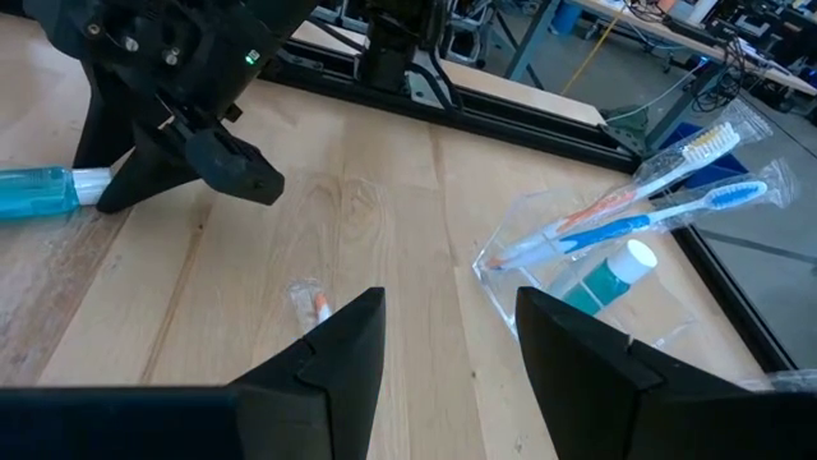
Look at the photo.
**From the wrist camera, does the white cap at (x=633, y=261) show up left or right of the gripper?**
Confirmed: right.

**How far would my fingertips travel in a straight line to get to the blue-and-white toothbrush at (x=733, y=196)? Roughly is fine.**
About 24 centimetres.

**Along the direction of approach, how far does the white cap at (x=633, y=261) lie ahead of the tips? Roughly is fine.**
Looks like 14 centimetres.

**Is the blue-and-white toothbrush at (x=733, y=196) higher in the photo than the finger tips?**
Yes.

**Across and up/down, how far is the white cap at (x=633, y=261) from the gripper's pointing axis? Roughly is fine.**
Move the gripper 13 centimetres right and 5 centimetres down.

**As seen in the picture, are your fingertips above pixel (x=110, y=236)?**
No.

